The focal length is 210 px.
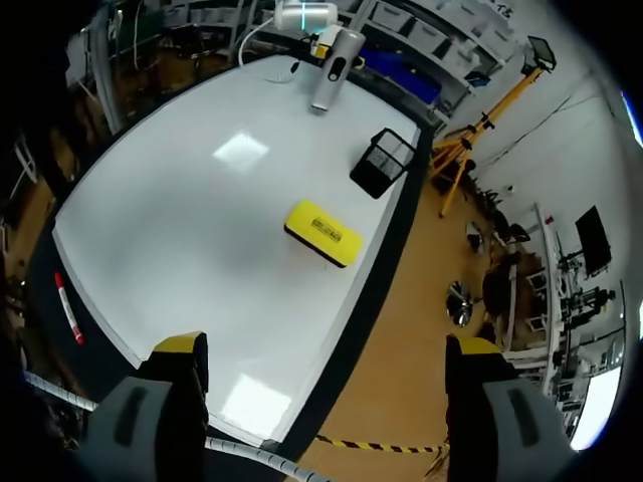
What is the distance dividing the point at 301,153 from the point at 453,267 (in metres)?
1.614

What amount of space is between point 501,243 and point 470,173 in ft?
3.219

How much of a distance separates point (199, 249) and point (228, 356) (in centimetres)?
14.7

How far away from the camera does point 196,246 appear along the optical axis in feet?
0.826

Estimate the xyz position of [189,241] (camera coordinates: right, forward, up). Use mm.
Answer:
(-191, 250, 6)

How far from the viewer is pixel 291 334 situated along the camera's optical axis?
0.835 feet

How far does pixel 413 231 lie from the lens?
1.477 meters

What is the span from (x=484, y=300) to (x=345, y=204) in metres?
1.338

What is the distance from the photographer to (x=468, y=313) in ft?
4.432

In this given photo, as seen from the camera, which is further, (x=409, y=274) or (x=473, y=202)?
(x=473, y=202)

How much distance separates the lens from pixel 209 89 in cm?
36.3

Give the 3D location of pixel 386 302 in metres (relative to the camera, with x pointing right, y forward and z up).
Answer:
(0.355, 1.203, -0.341)

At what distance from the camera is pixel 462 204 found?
1907 millimetres

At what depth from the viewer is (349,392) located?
3.065ft

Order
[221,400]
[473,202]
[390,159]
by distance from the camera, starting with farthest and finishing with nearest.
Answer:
[473,202] → [390,159] → [221,400]

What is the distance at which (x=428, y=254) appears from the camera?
1455 millimetres

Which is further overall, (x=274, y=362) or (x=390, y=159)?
(x=390, y=159)

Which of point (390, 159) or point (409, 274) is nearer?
point (390, 159)

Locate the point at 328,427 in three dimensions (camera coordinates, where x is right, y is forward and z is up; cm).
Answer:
(0.6, 81.5, -96.1)

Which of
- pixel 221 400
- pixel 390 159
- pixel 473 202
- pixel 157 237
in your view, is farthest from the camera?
pixel 473 202

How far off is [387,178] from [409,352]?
1.178 metres

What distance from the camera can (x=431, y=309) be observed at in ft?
4.238

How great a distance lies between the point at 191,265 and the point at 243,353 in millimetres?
134
